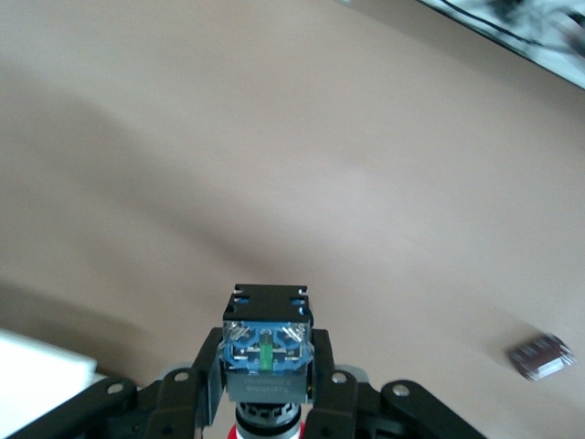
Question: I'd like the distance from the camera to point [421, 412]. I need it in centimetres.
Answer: 9.9 cm

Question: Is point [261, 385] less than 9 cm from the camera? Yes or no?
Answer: no

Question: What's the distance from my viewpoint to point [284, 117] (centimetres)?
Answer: 41.4 cm

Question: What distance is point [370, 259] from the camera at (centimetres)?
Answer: 41.1 cm

